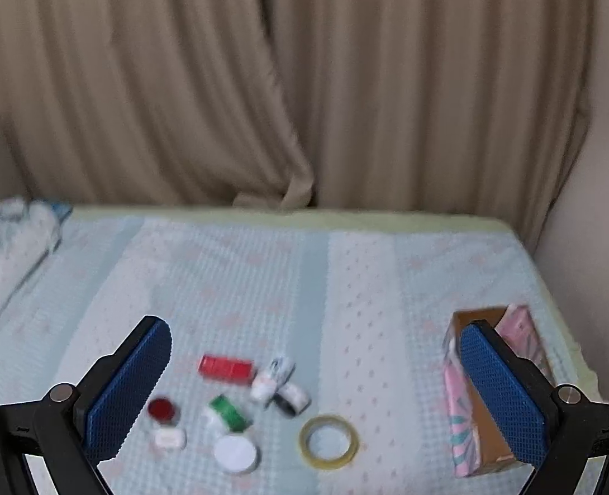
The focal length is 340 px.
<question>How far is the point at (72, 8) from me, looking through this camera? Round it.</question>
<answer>77 centimetres</answer>
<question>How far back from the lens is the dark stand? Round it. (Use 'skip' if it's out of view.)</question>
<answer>skip</answer>
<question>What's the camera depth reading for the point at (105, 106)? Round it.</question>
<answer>101 centimetres</answer>
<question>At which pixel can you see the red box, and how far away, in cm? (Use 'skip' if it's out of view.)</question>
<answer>(226, 365), 62 centimetres</answer>
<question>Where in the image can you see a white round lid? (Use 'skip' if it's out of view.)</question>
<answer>(235, 455)</answer>
